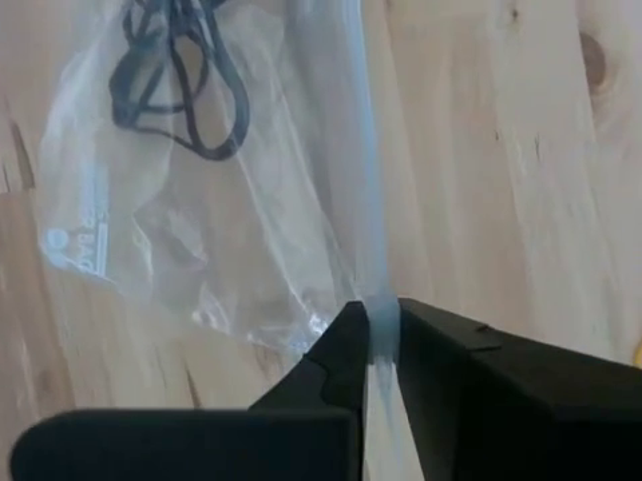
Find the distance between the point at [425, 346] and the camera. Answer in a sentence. The range from the camera to the point at [425, 346] is 7.5 cm.
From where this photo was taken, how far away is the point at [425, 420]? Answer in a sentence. In this image, the depth of the point at [425, 420] is roughly 7.6 cm.
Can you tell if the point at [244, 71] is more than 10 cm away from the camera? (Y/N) Y
